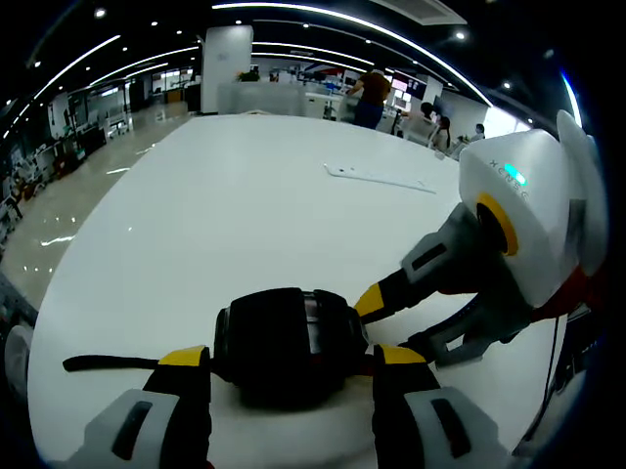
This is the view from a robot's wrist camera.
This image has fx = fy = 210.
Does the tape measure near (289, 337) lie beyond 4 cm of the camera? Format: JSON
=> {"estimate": true}
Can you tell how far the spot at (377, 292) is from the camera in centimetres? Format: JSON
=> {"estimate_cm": 14.3}
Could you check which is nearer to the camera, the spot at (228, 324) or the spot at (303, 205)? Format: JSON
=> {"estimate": "spot at (228, 324)"}
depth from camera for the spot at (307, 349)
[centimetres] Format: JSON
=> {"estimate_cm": 7.5}
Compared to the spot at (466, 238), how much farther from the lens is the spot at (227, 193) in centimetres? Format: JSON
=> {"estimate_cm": 18.6}
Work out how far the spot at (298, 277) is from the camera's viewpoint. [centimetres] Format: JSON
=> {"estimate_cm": 20.5}
